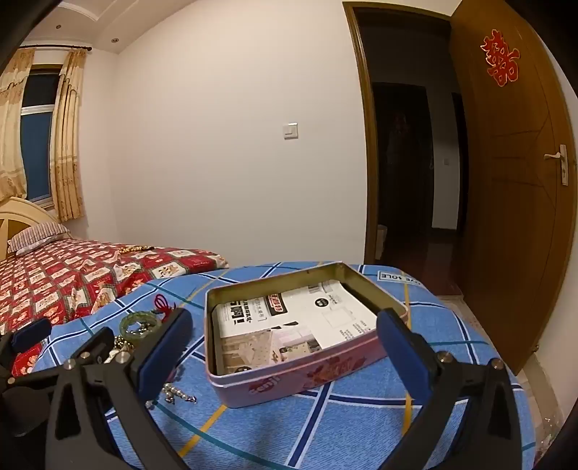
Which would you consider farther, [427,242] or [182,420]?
[427,242]

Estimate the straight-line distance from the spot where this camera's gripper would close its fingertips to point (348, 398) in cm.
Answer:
11.5

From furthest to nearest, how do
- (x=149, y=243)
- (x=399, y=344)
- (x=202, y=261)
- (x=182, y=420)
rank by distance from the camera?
(x=149, y=243) > (x=202, y=261) > (x=182, y=420) > (x=399, y=344)

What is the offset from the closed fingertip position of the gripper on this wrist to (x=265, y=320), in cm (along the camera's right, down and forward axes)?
(-2.3, 5.6, 14.4)

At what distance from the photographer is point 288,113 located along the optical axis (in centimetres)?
114.4

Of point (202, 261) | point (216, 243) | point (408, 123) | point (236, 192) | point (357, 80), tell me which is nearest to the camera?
point (202, 261)

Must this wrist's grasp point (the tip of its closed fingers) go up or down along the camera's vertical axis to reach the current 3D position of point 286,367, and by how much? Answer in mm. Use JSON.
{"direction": "down", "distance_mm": 56}

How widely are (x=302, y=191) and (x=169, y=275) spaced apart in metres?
0.995

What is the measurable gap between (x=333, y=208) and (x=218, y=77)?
1206 mm

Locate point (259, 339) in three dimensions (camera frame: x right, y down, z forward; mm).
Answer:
(-26, 106, 241)

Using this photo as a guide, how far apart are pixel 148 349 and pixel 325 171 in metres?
1.271

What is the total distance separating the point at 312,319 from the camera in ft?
0.874

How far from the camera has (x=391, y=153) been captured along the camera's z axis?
2.310m

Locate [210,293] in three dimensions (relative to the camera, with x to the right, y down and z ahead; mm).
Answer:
(-91, 59, 270)

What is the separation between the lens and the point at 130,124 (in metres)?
1.443

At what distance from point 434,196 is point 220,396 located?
3.081 m

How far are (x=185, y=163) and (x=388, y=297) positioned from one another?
160.4 centimetres

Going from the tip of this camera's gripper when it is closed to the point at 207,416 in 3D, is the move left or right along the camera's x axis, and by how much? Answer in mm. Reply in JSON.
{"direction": "left", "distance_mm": 65}

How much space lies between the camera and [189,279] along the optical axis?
373mm

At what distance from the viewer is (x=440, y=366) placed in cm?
5.6

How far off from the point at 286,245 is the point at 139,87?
6.458 ft

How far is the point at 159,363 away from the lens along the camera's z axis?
68mm

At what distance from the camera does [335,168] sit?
3.887ft

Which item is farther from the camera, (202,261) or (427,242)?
(427,242)

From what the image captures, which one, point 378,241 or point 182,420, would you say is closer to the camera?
point 182,420

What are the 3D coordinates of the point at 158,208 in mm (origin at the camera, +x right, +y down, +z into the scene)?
(-1037, -329, 1629)

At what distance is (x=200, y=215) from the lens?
5.029 ft
